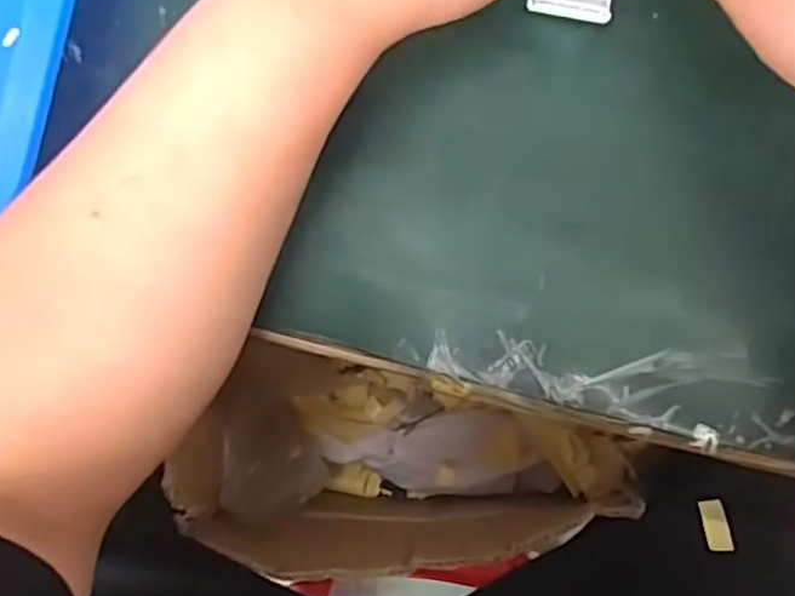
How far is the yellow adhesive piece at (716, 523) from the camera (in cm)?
50.2
